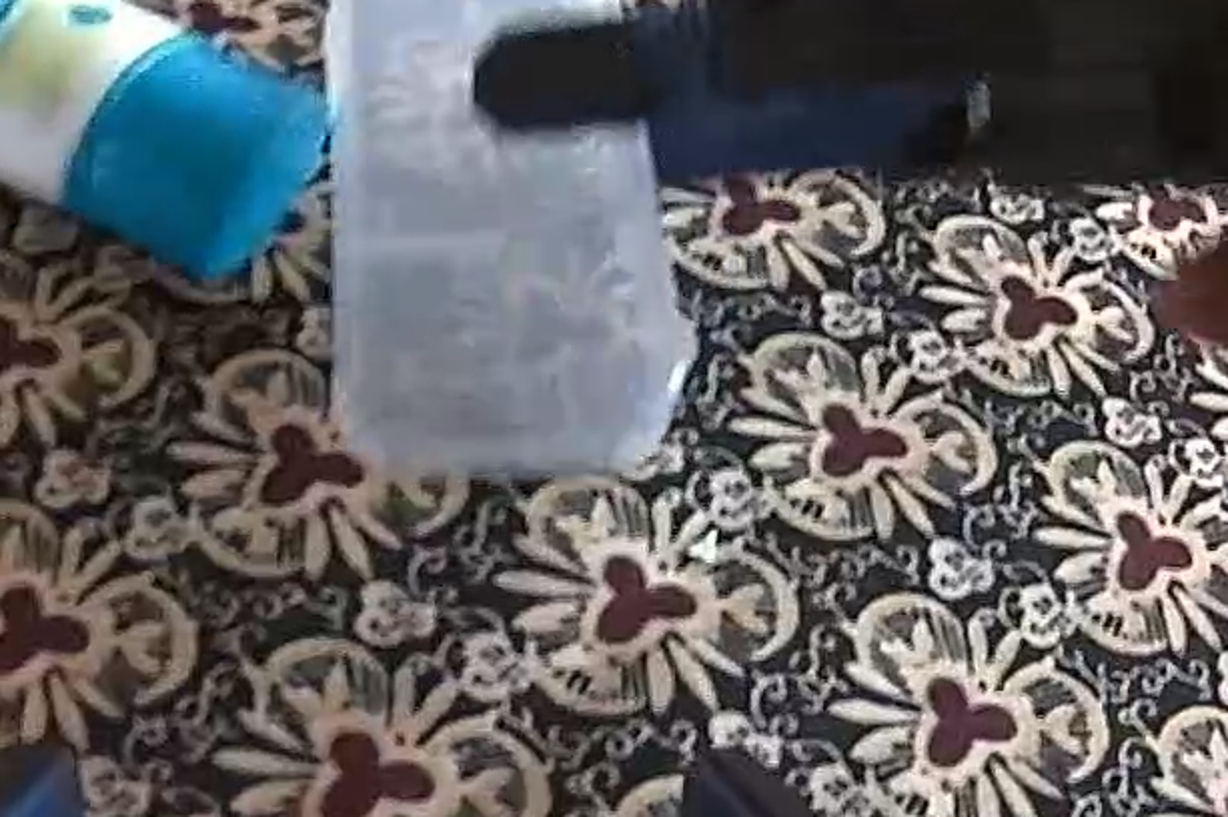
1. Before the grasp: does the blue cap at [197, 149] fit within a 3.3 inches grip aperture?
Yes
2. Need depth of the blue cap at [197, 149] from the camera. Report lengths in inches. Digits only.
9.1
